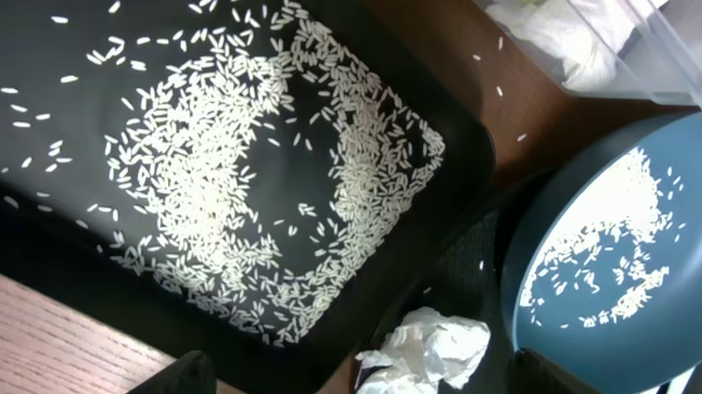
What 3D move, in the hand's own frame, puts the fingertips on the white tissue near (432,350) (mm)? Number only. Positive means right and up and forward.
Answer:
44, -104, 119
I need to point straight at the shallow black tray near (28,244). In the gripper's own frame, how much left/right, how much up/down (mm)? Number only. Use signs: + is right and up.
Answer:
-161, -21
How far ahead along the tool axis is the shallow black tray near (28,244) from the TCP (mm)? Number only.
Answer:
101
